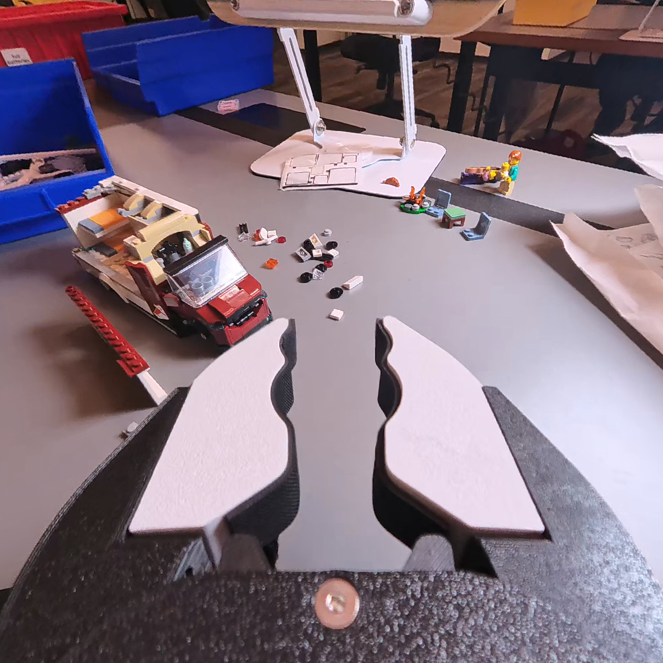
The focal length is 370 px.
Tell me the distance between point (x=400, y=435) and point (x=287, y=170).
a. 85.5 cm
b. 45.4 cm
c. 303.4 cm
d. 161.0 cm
b

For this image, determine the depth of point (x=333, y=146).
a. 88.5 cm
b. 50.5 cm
b

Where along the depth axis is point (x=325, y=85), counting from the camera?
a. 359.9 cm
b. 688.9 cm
a

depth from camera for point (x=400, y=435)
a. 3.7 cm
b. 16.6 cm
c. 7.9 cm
c

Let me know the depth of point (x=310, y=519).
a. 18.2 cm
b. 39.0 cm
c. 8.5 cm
a

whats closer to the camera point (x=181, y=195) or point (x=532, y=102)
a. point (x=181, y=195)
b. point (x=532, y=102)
a

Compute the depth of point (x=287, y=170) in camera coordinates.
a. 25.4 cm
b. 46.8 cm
b

